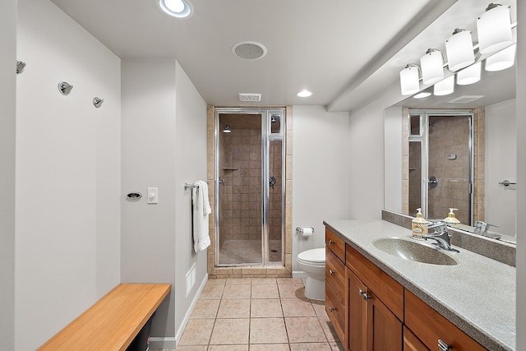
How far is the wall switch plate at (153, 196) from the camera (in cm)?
187.2
